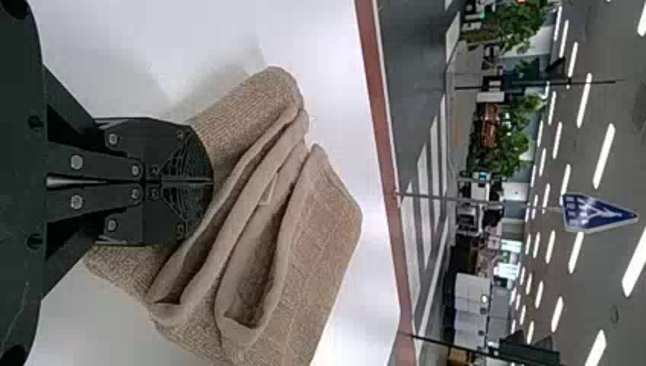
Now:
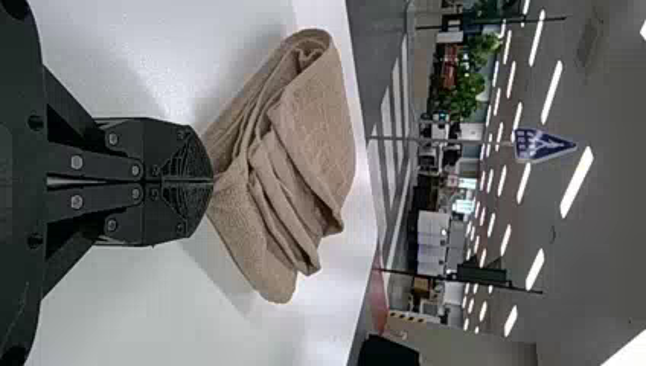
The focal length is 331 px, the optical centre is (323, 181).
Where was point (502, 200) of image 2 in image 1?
[551, 268]
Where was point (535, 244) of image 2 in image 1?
[594, 324]
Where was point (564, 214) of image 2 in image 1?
[628, 292]
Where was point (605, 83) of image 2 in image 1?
out of view
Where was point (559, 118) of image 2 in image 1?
[615, 185]
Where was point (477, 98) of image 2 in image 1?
[520, 157]
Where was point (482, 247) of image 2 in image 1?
[529, 320]
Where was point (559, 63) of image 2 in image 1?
[611, 125]
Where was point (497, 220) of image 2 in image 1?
[546, 290]
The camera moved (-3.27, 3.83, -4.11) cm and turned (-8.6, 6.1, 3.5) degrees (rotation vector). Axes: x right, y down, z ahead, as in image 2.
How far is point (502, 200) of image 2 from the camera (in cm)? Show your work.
Same point in image 1: (551, 268)
Lens distortion: small
Without the rotation = (551, 268) rotated by (8.6, -6.1, -3.5) degrees = (501, 201)
Parallax in x = 501 - 502 = -1 px, too small to triangulate
Depth ≈ 789.5 cm
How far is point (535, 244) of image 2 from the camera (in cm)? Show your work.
Same point in image 1: (594, 324)
Lens distortion: small
Without the rotation = (594, 324) rotated by (8.6, -6.1, -3.5) degrees = (535, 247)
Parallax in y = 247 - 244 = 3 px, too small to triangulate
Depth ≈ 561.8 cm
